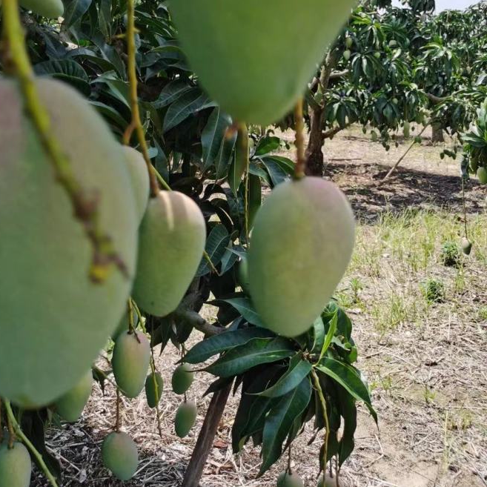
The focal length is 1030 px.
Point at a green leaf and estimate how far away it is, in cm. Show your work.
Pixel: (283, 422)
Endpoints: (259, 476), (306, 378)
Apparent span = √((306 − 259)² + (476 − 378)²) = 109 px
True span ≈ 12.4 cm
Depth = focal length × true span / apparent span = 1030 × 12.4 / 109 = 117.2 cm
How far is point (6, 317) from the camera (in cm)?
36.2
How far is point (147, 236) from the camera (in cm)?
50.7
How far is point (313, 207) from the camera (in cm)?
47.7
